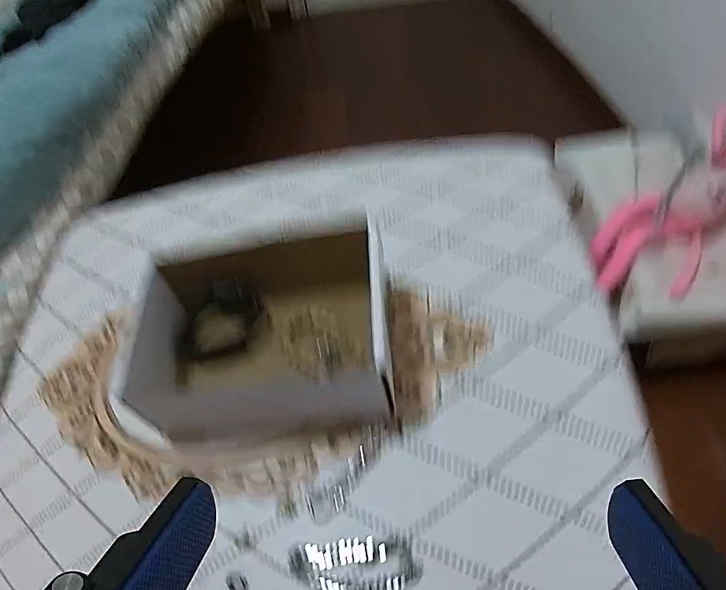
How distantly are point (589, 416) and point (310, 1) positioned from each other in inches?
90.33

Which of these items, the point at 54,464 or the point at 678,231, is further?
the point at 678,231

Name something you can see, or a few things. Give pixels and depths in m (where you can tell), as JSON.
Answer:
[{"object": "silver chain", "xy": [353, 565]}, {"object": "patterned table", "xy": [493, 408], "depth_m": 0.306}, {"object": "open cardboard box", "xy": [260, 406], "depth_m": 0.290}, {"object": "black band", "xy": [217, 322]}, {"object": "pink plush toy", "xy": [702, 206], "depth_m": 0.633}, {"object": "small ring", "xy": [237, 583]}]

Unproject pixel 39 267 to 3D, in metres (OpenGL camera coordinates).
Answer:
(-0.414, 0.047, -0.508)

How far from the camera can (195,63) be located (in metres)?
1.850

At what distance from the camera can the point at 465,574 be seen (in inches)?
9.62

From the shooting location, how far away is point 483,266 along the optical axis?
1.247 feet

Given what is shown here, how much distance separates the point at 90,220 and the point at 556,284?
1.725ft

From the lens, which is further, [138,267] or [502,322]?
[138,267]

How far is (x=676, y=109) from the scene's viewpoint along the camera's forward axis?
816 millimetres

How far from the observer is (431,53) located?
61.68 inches

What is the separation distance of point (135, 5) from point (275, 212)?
0.796 m

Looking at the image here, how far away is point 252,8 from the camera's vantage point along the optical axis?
187.0 centimetres

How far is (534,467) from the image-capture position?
277 mm

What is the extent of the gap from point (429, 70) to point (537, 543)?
1.534 metres

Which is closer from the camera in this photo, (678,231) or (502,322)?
(502,322)

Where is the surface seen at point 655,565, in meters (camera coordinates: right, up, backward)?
(0.056, -0.052, -0.069)

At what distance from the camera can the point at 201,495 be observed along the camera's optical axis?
0.317 ft
